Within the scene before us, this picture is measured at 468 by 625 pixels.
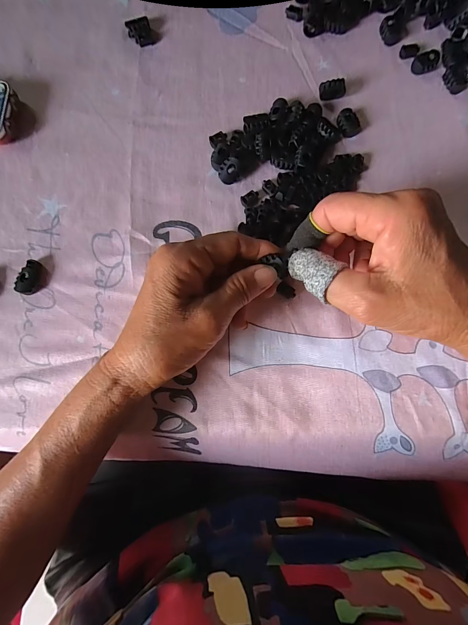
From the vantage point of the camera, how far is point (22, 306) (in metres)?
0.250

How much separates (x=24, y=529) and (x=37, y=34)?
413 millimetres

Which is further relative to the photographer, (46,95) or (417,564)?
(46,95)

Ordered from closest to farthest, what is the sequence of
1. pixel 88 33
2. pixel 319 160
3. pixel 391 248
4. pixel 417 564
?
pixel 391 248 → pixel 417 564 → pixel 319 160 → pixel 88 33

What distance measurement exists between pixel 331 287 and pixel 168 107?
22.8 centimetres

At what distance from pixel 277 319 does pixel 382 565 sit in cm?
17.5

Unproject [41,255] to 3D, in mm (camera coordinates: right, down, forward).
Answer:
(-163, -48, 256)

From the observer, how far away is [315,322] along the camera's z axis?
0.245 metres

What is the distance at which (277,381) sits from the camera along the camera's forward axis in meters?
0.239

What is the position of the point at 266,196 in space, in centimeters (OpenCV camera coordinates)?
(2.8, -9.9, 25.8)

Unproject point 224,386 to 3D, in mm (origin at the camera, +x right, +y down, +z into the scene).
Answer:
(-8, 58, 239)

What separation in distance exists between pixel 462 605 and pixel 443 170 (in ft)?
1.001

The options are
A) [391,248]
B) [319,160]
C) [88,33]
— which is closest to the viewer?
[391,248]

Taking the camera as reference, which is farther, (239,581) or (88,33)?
(88,33)

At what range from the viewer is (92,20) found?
0.946 feet

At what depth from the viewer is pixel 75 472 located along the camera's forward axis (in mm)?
194

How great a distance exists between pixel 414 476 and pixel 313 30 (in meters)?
0.404

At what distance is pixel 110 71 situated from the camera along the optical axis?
0.923 ft

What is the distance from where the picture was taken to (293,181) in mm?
256

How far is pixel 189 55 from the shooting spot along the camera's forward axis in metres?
0.282

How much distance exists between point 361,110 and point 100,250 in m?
0.259

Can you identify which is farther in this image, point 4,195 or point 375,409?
point 4,195

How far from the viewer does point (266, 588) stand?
0.176m
